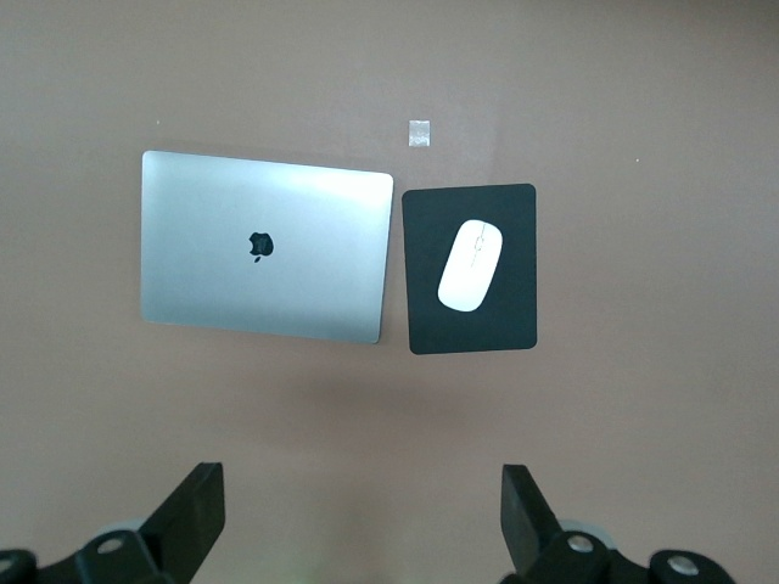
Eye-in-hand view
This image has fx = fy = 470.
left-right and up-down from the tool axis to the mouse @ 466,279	right by 101mm and up by 47mm
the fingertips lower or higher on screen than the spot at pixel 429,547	higher
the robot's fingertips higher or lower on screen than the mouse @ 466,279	lower
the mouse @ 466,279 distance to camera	589mm
